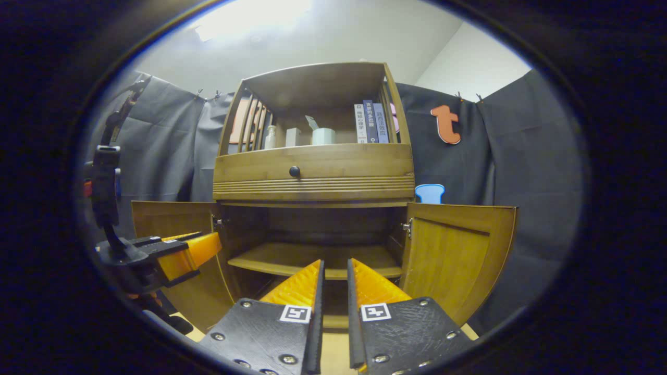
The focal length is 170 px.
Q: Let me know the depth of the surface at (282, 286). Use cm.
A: 9.4 centimetres
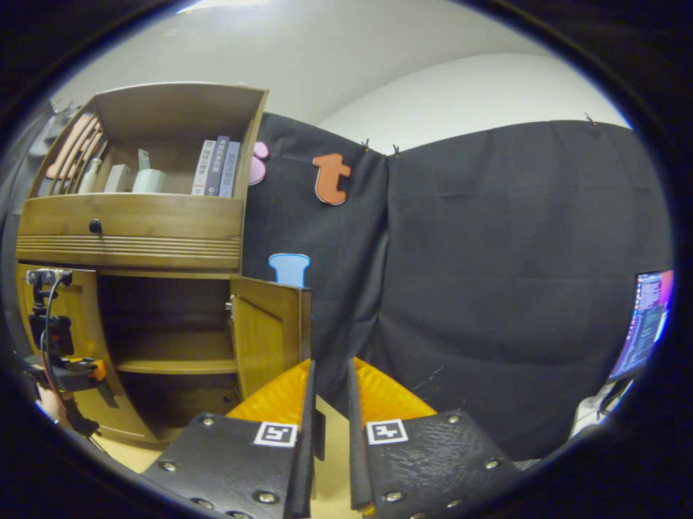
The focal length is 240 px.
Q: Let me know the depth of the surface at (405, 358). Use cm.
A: 75.0 centimetres
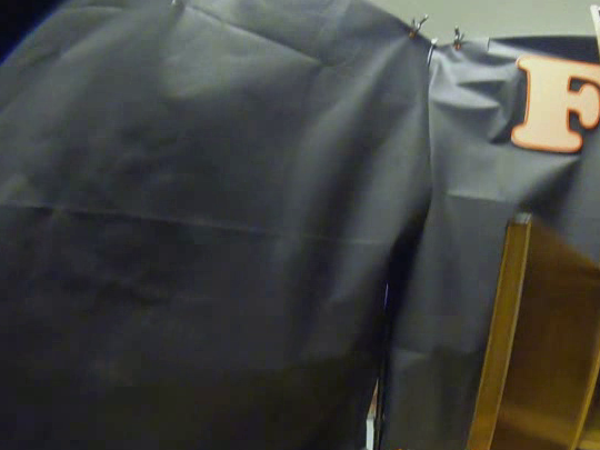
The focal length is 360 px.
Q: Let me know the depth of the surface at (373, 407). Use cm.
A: 62.4 centimetres
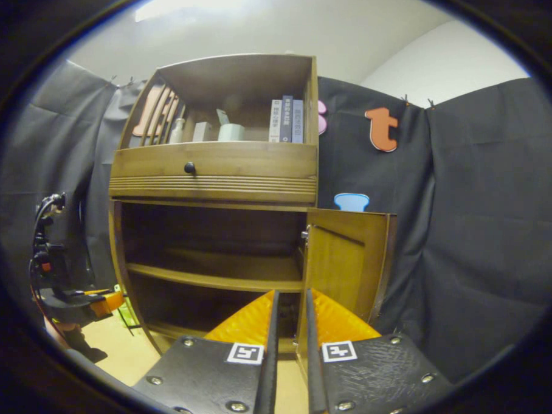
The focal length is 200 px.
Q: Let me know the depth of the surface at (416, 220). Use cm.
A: 68.0 centimetres
